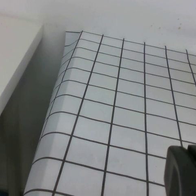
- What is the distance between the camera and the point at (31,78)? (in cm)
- 65.6cm.
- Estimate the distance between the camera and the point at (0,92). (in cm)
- 35.7cm.
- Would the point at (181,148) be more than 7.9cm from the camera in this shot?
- Yes.
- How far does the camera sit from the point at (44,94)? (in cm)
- 68.7cm.
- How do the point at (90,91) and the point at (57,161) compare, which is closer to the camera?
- The point at (57,161).
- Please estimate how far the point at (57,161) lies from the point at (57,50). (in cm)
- 37.9cm.
